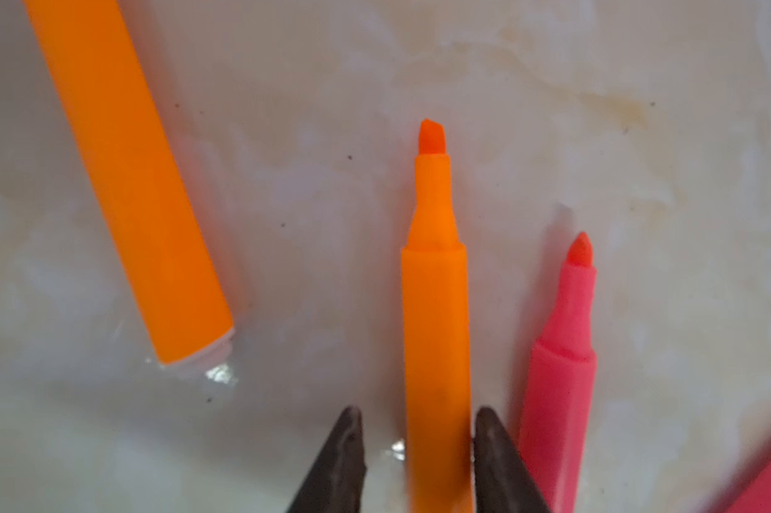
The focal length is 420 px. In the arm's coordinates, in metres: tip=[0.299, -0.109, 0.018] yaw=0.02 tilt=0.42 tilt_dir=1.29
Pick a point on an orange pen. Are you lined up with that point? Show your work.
Orange pen: at (434, 337)
Going straight down, the gripper lands at: (411, 435)
Error right in the image ≈ 0.003 m
Error up in the image ≈ 0.024 m
Image right, in the arm's axes = (cos(yaw), sin(yaw)) = (cos(0.02), sin(0.02)) = (1.000, 0.020)
Image up, in the arm's axes = (-sin(yaw), cos(yaw)) = (-0.020, 1.000)
Move = error right × image right + error up × image up = 0.003 × (1.000, 0.020) + 0.024 × (-0.020, 1.000) = (0.003, 0.024) m
New position = tip + move = (0.299, -0.109) + (0.003, 0.024) = (0.302, -0.085) m
Distance to move = √(0.003² + 0.024²) = 0.024 m
Lined up (within 0.02 m)? 0.024 ≥ 0.02, so no
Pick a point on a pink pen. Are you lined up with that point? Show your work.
Pink pen: at (560, 403)
Going straight down, the gripper lands at: (411, 435)
Error right in the image ≈ 0.035 m
Error up in the image ≈ 0.005 m
Image right, in the arm's axes = (cos(yaw), sin(yaw)) = (cos(0.02), sin(0.02)) = (1.000, 0.020)
Image up, in the arm's axes = (-sin(yaw), cos(yaw)) = (-0.020, 1.000)
Move = error right × image right + error up × image up = 0.035 × (1.000, 0.020) + 0.005 × (-0.020, 1.000) = (0.035, 0.006) m
New position = tip + move = (0.299, -0.109) + (0.035, 0.006) = (0.334, -0.103) m
Distance to move = √(0.035² + 0.006²) = 0.036 m
Lined up (within 0.02 m)? 0.036 ≥ 0.02, so no
